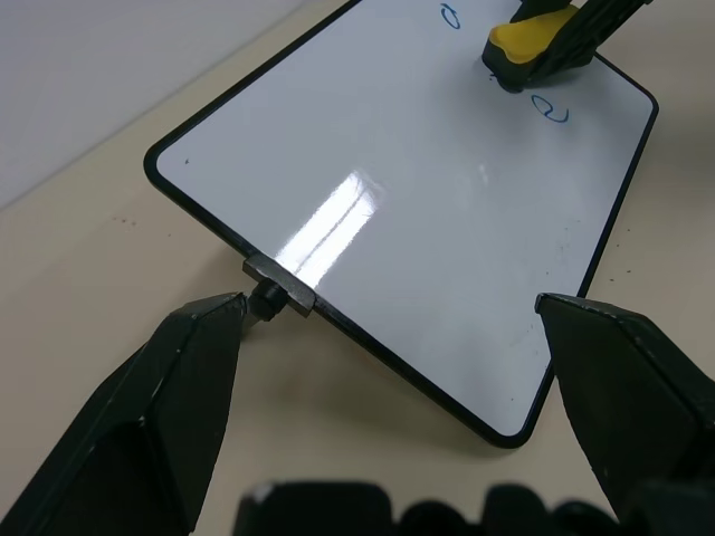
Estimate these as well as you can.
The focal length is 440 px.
Does the camera see the spot at (208,219) at a greater distance than the spot at (682,385)? Yes or no?
=> yes
Can you tell how far the spot at (518,56) is from the camera? Answer in millimeters. No need to be exact.
=> about 242 mm
Looking at this photo, would you say the spot at (275,156) is nearer to the camera than the spot at (596,122)? Yes or no?
=> yes
Based on this photo, what's the distance between the spot at (518,56) and the spot at (208,219)? Answer in millimeters. No need to be exact.
=> about 191 mm
Kindly provide the distance between the spot at (275,156) and the spot at (270,309). Answer in millimeters. No need to be exact.
=> about 72 mm
camera to the spot at (270,309) distance pls
Answer in millimeters. No need to be exact.
=> about 167 mm
Quick one: depth of the spot at (393,347)? Answer in millimeters. No need to be exact.
=> about 180 mm
